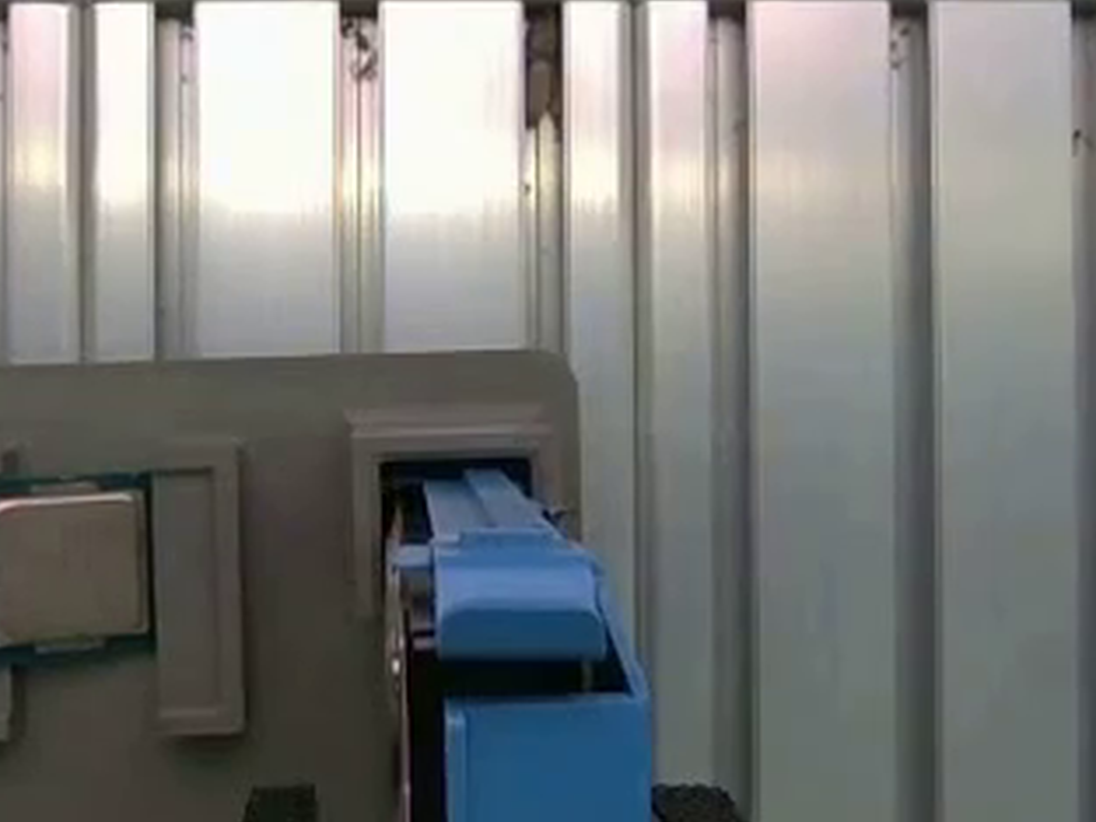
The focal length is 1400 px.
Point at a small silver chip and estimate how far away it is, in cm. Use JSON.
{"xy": [61, 550], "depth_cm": 28.0}
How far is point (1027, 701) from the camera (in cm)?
29.9
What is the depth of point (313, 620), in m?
0.29
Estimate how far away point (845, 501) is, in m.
0.30
